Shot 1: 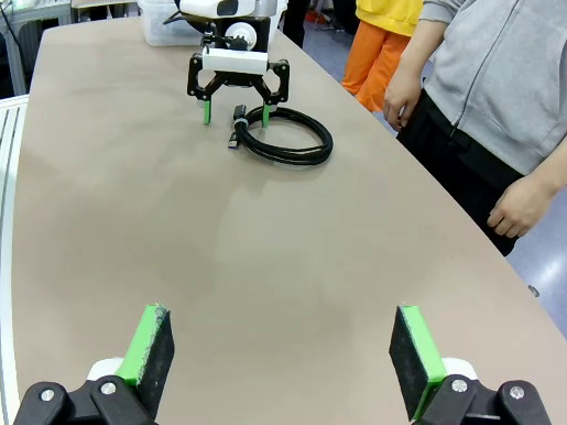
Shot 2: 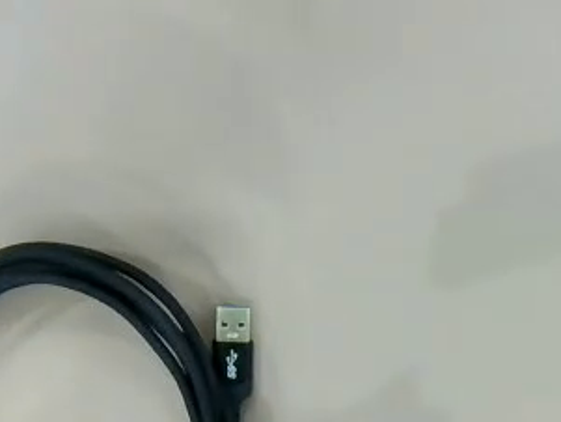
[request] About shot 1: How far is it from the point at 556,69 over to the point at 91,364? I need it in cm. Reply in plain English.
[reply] From the point at 556,69 to the point at 91,364 it is 72.8 cm.
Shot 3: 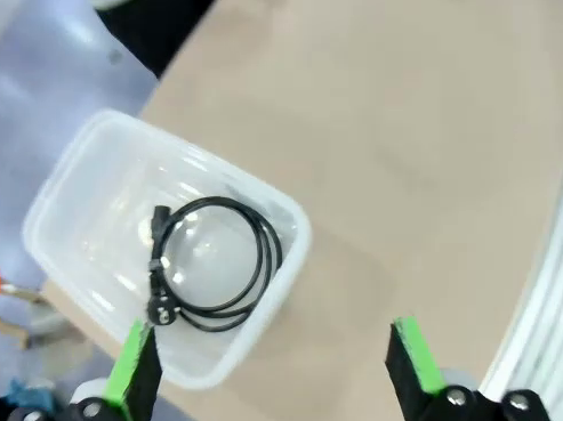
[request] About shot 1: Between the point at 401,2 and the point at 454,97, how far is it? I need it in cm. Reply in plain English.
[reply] The straight-line distance between the point at 454,97 and the point at 401,2 is 110.4 cm.
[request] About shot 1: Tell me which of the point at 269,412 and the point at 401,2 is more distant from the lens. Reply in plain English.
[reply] For the point at 269,412 versus the point at 401,2, the deeper object is the point at 401,2.
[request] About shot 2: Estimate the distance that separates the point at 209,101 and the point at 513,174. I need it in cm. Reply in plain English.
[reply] The point at 209,101 and the point at 513,174 sit about 10.9 cm from each other.
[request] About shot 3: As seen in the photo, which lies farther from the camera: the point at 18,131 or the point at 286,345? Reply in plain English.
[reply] Between the point at 18,131 and the point at 286,345, the more distant from the lens is the point at 18,131.
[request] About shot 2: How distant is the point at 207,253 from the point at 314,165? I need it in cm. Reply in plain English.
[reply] Straight-line distance, the point at 314,165 to the point at 207,253: 5.0 cm.
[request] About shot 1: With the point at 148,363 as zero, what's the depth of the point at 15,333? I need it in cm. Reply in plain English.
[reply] The depth of the point at 15,333 minus the depth of the point at 148,363 comes out to 20.5 cm.
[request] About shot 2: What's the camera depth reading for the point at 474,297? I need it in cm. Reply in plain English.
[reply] By my estimate, the point at 474,297 is 22.2 cm from the camera.
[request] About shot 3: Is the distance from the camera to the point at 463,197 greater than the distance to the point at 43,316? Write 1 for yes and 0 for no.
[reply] 0
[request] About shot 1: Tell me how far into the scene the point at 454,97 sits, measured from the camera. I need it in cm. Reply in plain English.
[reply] From the lens, the point at 454,97 is about 70.6 cm away.
